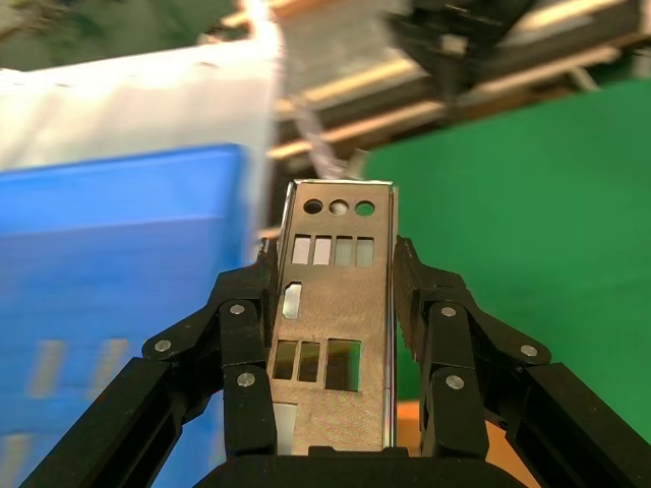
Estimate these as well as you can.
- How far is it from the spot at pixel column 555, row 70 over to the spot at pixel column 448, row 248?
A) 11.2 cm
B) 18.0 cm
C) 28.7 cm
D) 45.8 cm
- D
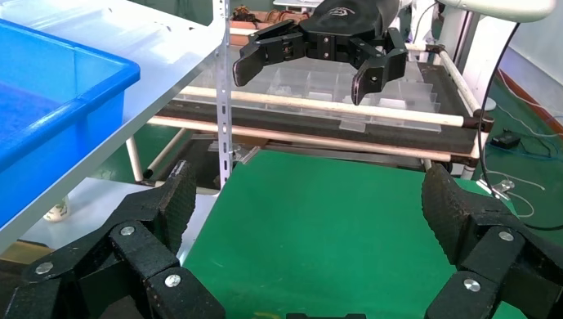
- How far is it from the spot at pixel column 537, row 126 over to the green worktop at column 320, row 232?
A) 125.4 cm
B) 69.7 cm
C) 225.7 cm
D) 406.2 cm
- C
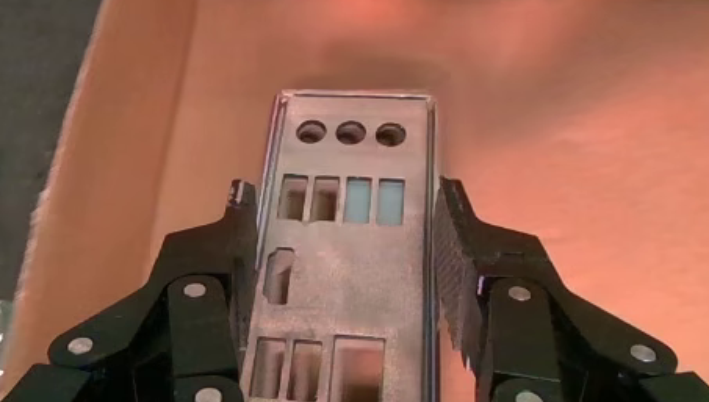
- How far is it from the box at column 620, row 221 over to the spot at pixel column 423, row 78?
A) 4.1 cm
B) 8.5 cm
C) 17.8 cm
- B
